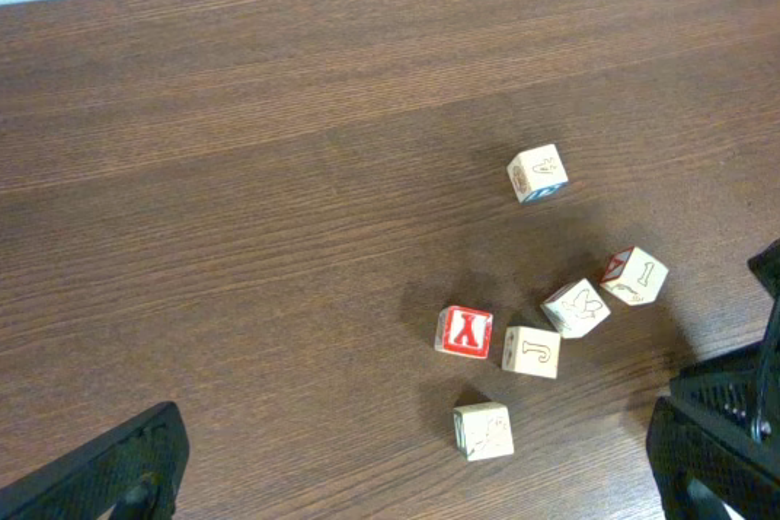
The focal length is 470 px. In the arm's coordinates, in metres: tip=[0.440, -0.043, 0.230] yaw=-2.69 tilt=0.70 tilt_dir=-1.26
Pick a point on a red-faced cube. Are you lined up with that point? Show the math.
Red-faced cube: pixel (463, 332)
Spot straight below the gripper: (377, 386)
Error right in the picture ≈ 0.054 m
Error up in the picture ≈ 0.035 m
Picture right, in the arm's axes = (cos(yaw), sin(yaw)) = (cos(-2.69), sin(-2.69)) = (-0.900, -0.436)
Picture up, in the arm's axes = (-sin(yaw), cos(yaw)) = (0.436, -0.900)
Move = error right × picture right + error up × picture up = 0.054 × (-0.900, -0.436) + 0.035 × (0.436, -0.900) = (-0.033, -0.055) m
Target = tip + move = (0.440, -0.043) + (-0.033, -0.055) = (0.407, -0.098) m
Length of the move = √((-0.033)² + (-0.055)²) = 0.064 m
Lined up (within 0.02 m)? 0.064 ≥ 0.02, so no
